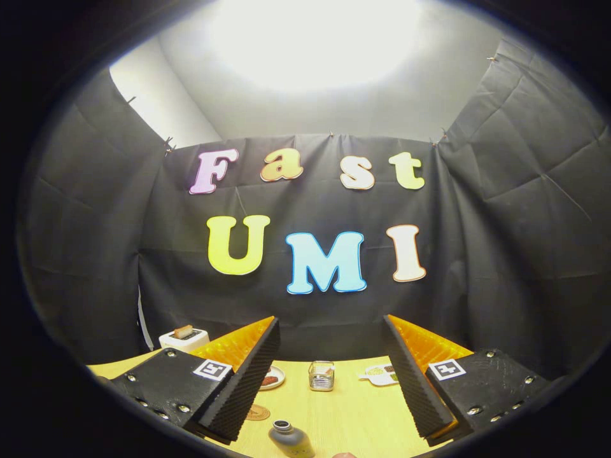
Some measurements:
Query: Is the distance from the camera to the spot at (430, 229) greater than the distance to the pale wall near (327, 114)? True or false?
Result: false
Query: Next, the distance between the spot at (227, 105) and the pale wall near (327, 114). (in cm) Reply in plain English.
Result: The actual distance between the spot at (227, 105) and the pale wall near (327, 114) is close to 140.7 cm.
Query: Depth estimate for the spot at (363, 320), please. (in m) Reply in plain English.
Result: Measured from the camera, the spot at (363, 320) is 0.753 m away.
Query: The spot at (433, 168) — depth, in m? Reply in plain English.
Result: The spot at (433, 168) lies at roughly 1.001 m from the camera.
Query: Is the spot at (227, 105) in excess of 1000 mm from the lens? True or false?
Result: true
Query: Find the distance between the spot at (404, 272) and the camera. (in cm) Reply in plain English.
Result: Relative to the camera, the spot at (404, 272) sits at a depth of 80.7 cm.
